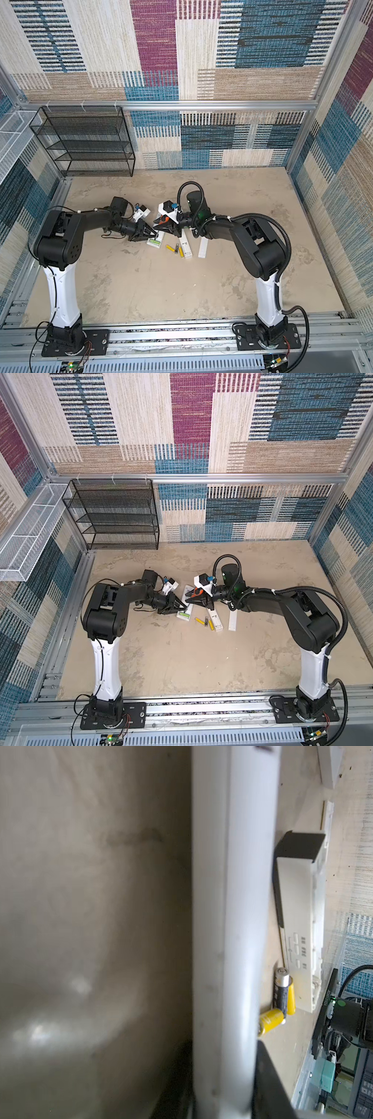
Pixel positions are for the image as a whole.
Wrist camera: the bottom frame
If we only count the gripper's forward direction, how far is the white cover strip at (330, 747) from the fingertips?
~14.5 cm
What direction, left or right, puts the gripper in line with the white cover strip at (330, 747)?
right
